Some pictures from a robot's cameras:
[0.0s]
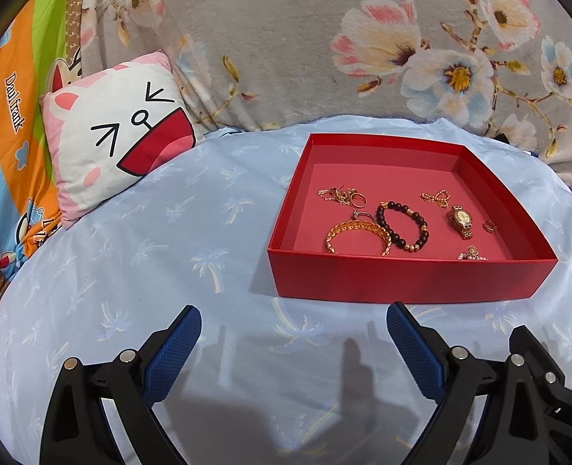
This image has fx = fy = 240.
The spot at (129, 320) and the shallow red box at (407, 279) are 22.0 centimeters apart.
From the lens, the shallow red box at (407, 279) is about 13.5 centimeters away.
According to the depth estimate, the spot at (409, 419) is 8.9 centimeters from the camera.
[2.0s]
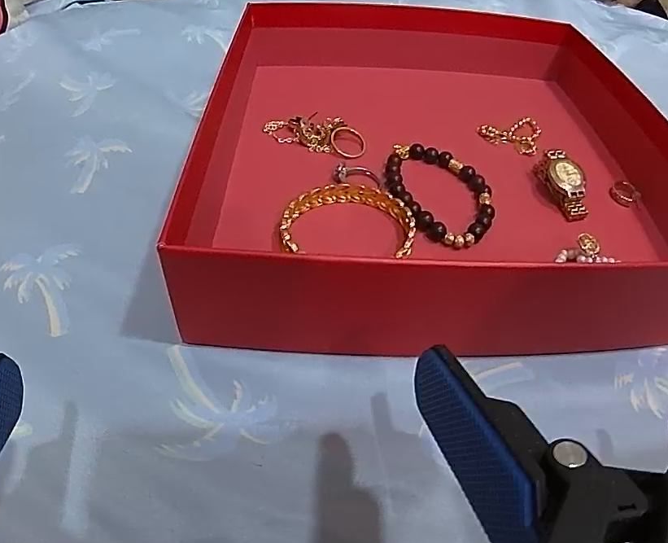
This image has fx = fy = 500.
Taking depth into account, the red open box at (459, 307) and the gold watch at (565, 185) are 12.2 centimeters apart.
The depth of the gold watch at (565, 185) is 23.4 centimeters.
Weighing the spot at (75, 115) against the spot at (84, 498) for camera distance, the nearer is the spot at (84, 498).
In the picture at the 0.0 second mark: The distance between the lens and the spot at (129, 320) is 16.1 centimeters.
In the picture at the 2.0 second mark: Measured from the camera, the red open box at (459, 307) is 15.7 centimeters away.
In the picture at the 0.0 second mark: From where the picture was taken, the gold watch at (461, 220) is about 19.4 centimeters away.
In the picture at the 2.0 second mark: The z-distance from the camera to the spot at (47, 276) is 19.0 centimeters.
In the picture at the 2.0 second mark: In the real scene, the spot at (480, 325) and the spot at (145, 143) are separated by 20.7 centimeters, point to point.
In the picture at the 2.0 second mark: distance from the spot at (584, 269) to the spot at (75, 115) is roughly 30.0 centimeters
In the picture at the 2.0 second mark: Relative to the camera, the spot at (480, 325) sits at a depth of 16.5 centimeters.
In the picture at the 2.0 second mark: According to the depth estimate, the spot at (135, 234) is 21.3 centimeters from the camera.
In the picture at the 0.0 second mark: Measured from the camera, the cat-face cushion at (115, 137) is 33.4 centimeters away.
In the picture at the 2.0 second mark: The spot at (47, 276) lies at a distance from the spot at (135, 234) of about 4.5 centimeters.
